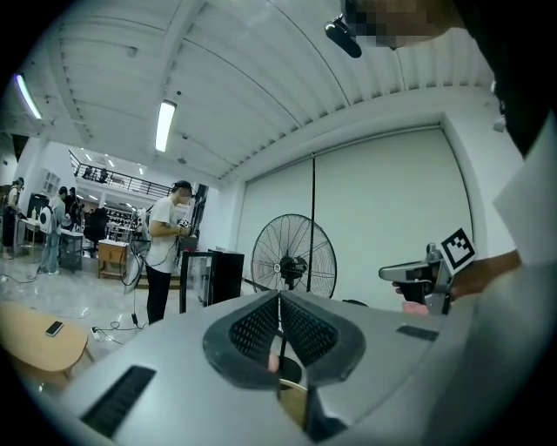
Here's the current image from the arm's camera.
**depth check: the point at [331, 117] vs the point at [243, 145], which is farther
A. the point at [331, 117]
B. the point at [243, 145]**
B

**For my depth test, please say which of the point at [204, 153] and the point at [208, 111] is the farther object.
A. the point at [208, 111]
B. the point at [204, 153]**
B

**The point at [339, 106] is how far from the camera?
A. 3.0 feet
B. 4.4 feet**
B

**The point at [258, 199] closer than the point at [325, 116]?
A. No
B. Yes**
A

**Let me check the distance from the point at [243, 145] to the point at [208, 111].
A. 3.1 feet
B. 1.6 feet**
A

